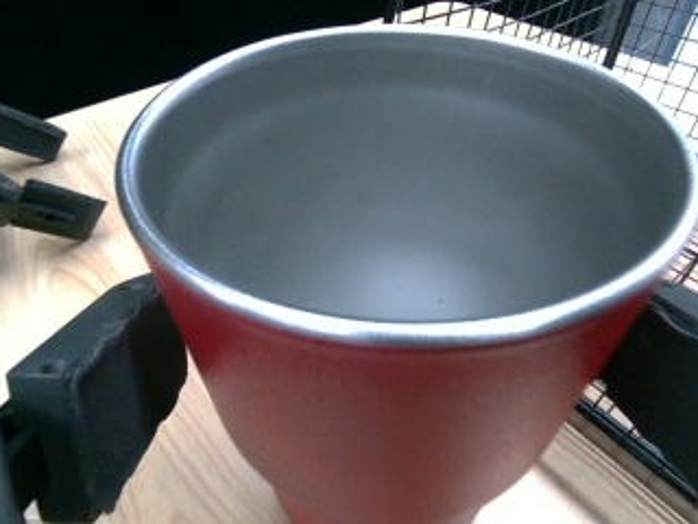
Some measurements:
Using depth, how far is the surface at x=387, y=84 from the surface at x=500, y=245?
approximately 4.4cm

Using depth, how far is the surface at x=430, y=121 from the surface at x=127, y=68?
approximately 100.6cm

Using depth, how far is the surface at x=511, y=239 from the surface at x=369, y=186?
approximately 3.5cm

How far does the surface at x=387, y=84 lie from the point of view of this shot?
approximately 10.2cm

depth from camera for the surface at x=430, y=121
approximately 10.5cm

Camera-to-surface at x=500, y=245 range?
approximately 10.7cm

